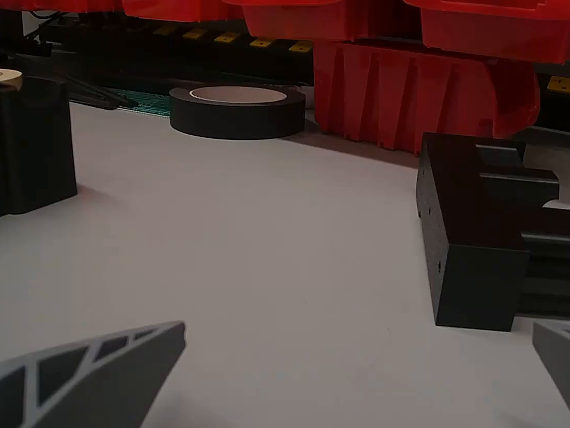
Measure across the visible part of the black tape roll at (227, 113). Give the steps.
True size ~ 10.3 cm
Opposite edges: (170, 112), (304, 112)
Size in the image = 304 - 170 = 134 px
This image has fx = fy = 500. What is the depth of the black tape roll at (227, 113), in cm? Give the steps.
Depth = focal length * true size / size in the image = 500 * 10.3 / 134 = 38.4 cm
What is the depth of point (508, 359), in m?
0.155
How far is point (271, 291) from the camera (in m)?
0.182
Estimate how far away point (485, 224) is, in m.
0.174
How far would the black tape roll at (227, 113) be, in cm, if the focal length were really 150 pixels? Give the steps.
Depth = focal length * true size / size in the image = 150 * 10.3 / 134 = 11.5 cm
